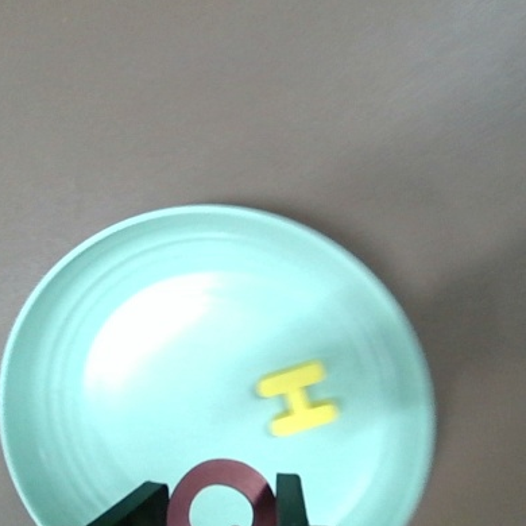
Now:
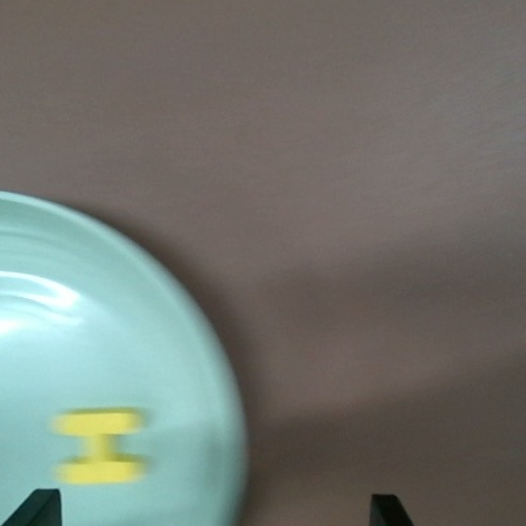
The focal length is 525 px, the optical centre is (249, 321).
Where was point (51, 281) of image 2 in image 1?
[219, 272]
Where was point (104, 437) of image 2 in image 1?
[301, 390]
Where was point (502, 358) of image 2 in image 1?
out of view
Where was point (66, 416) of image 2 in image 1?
[265, 380]
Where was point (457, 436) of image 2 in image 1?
out of view
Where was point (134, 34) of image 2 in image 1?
[223, 35]
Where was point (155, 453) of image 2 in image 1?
[347, 391]
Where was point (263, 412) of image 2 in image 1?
[430, 331]
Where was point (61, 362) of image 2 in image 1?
[246, 337]
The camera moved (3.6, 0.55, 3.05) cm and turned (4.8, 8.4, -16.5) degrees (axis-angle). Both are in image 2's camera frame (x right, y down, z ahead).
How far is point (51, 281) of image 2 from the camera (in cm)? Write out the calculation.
Match in image 1: (219, 272)
Lens distortion: small
With the camera's turn undone = (219, 272) rotated by (-4.8, -8.4, 16.5) degrees = (151, 297)
Disparity in x = 151 - 51 = 100 px
Pixels from centre = 151 - 249 = -98 px
Depth = (focal length * move right - pixels from centre * move ahead) / disparity = (525 * 3.6 - (-98) * 3.05) / 100 = (1890 - (-298.9)) / 100 = 2188.9 / 100 = 21.9 cm
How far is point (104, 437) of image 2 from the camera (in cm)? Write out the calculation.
Match in image 1: (301, 390)
Lens distortion: small
With the camera's turn undone = (301, 390) rotated by (-4.8, -8.4, 16.5) degrees = (197, 436)
Disparity in x = 197 - 104 = 93 px
Pixels from centre = 197 - 249 = -52 px
Depth = (focal length * move right - pixels from centre * move ahead) / disparity = (525 * 3.6 - (-52) * 3.05) / 93 = (1890 - (-158.6)) / 93 = 2048.6 / 93 = 22.0 cm
